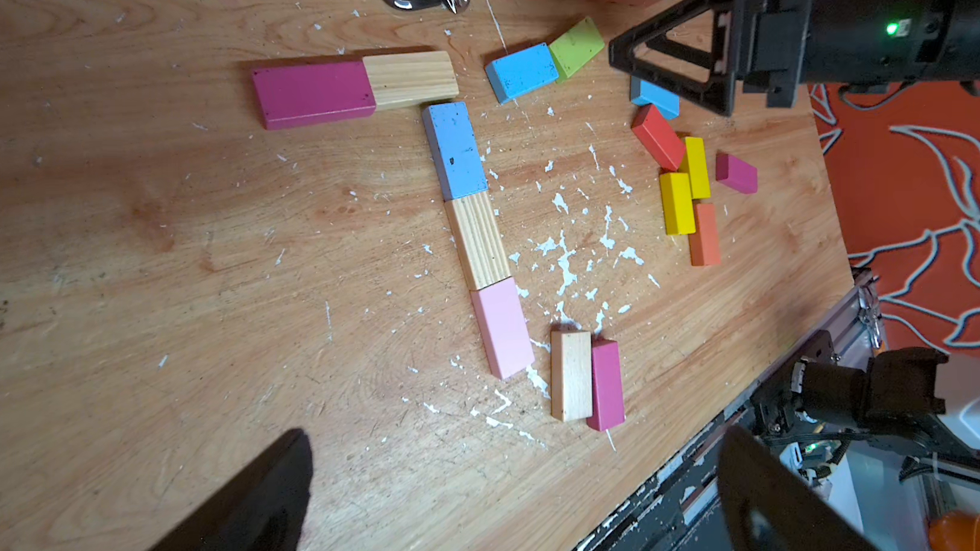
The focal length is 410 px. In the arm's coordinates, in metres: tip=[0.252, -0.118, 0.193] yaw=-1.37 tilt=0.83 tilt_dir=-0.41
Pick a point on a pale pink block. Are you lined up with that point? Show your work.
Pale pink block: at (493, 301)
Going straight down, the gripper lands at: (358, 358)
Error right in the picture ≈ 0.085 m
Error up in the picture ≈ 0.031 m
Picture right, in the arm's axes = (cos(yaw), sin(yaw)) = (cos(-1.37), sin(-1.37)) = (0.199, -0.980)
Picture up, in the arm's axes = (-sin(yaw), cos(yaw)) = (0.980, 0.199)
Move = error right × picture right + error up × picture up = 0.085 × (0.199, -0.980) + 0.031 × (0.980, 0.199) = (0.047, -0.077) m
Goal = tip + move = (0.252, -0.118) + (0.047, -0.077) = (0.299, -0.195) m
Distance to move = √(0.047² + (-0.077)²) = 0.090 m
Lined up (within 0.02 m)? 0.090 ≥ 0.02, so no
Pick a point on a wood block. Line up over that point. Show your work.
Wood block: at (469, 211)
Going straight down, the gripper lands at: (358, 358)
Error right in the picture ≈ 0.065 m
Error up in the picture ≈ 0.087 m
Picture right, in the arm's axes = (cos(yaw), sin(yaw)) = (cos(-1.37), sin(-1.37)) = (0.199, -0.980)
Picture up, in the arm's axes = (-sin(yaw), cos(yaw)) = (0.980, 0.199)
Move = error right × picture right + error up × picture up = 0.065 × (0.199, -0.980) + 0.087 × (0.980, 0.199) = (0.098, -0.046) m
Goal = tip + move = (0.252, -0.118) + (0.098, -0.046) = (0.350, -0.164) m
Distance to move = √(0.098² + (-0.046)²) = 0.108 m
Lined up before moving (within 0.02 m)? 0.108 ≥ 0.02, so no
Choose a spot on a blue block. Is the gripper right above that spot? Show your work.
Blue block: at (522, 73)
Going straight down, the gripper lands at: (358, 358)
Error right in the picture ≈ 0.106 m
Error up in the picture ≈ 0.193 m
Picture right, in the arm's axes = (cos(yaw), sin(yaw)) = (cos(-1.37), sin(-1.37)) = (0.199, -0.980)
Picture up, in the arm's axes = (-sin(yaw), cos(yaw)) = (0.980, 0.199)
Move = error right × picture right + error up × picture up = 0.106 × (0.199, -0.980) + 0.193 × (0.980, 0.199) = (0.210, -0.065) m
Goal = tip + move = (0.252, -0.118) + (0.210, -0.065) = (0.462, -0.183) m
Distance to move = √(0.210² + (-0.065)²) = 0.220 m
Lined up (within 0.02 m)? 0.220 ≥ 0.02, so no
